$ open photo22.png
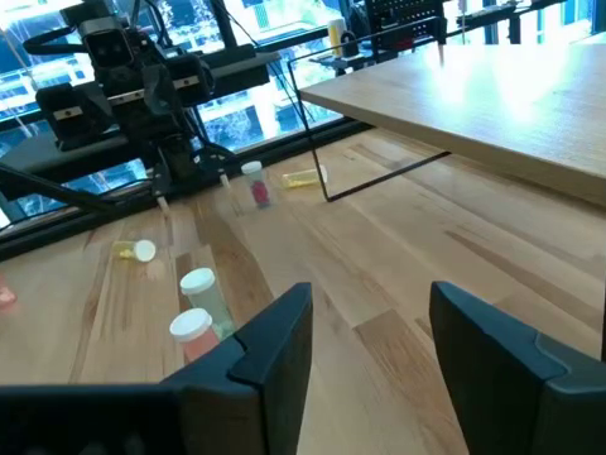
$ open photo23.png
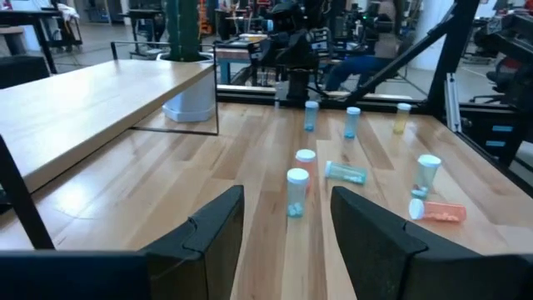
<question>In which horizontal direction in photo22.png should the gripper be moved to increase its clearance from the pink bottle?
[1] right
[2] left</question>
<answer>[1]</answer>
